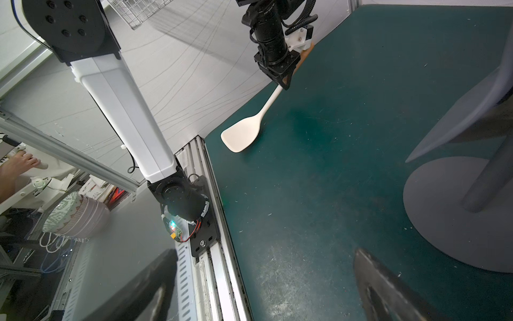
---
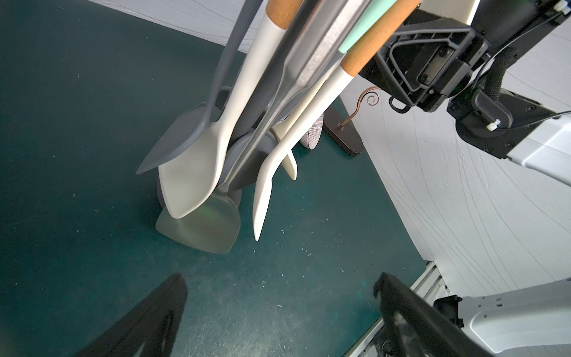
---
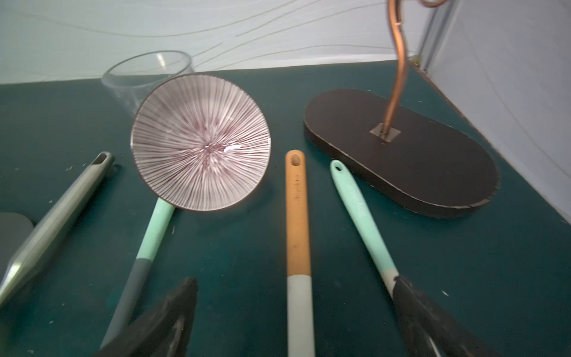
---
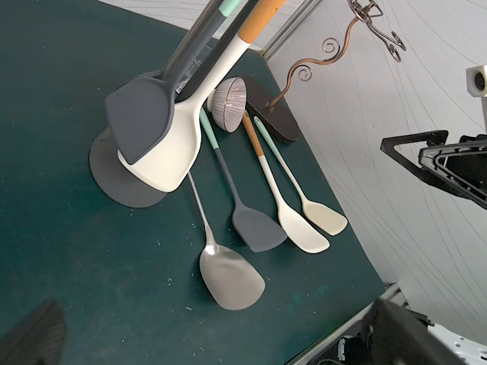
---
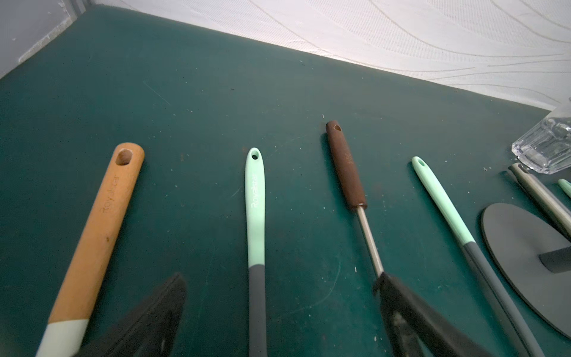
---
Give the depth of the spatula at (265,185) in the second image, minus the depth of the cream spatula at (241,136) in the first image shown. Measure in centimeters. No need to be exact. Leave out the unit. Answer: -35
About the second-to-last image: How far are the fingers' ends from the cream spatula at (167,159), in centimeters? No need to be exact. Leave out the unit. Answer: 30
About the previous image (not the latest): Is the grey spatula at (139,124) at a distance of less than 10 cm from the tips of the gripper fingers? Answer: nope
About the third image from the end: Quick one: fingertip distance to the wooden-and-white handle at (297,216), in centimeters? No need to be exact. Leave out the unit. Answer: 8
